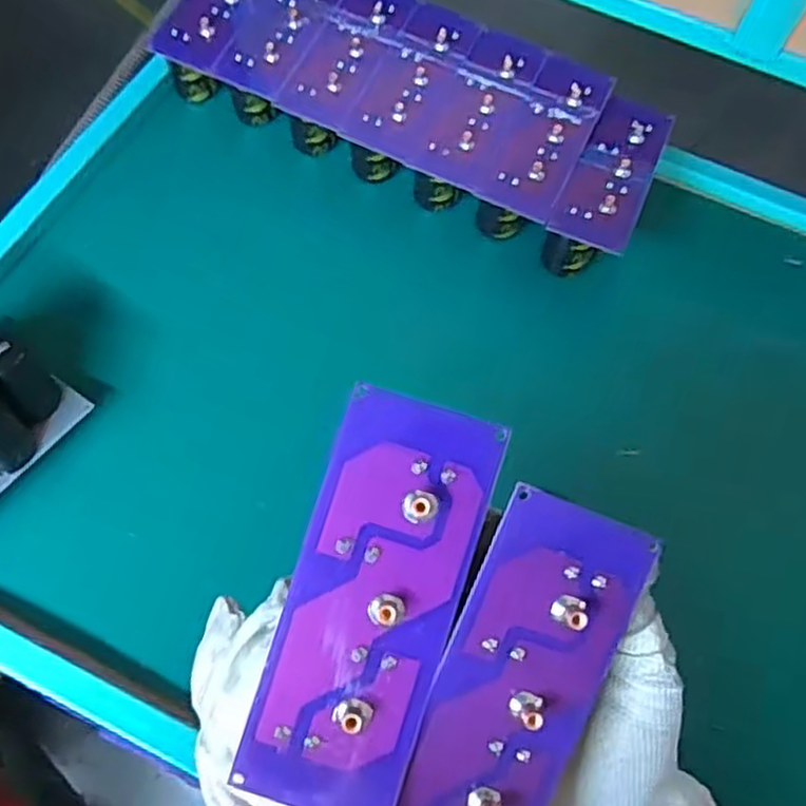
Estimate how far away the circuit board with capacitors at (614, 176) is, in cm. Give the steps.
Edges: (640, 104), (569, 276)
Actual span ≈ 13.7 cm
Apparent span = √((640 − 569)² + (276 − 104)²) = 186 px
Focal length ≈ 770 px
Distance from the camera = focal length × actual span / apparent span = 770 × 13.7 / 186 = 56.7 cm
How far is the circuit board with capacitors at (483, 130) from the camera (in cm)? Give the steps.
Edges: (518, 39), (424, 207)
Actual span ≈ 14.4 cm
Apparent span = √((518 − 424)² + (207 − 39)²) = 193 px
Distance from the camera = focal length × actual span / apparent span = 770 × 14.4 / 193 = 57.5 cm
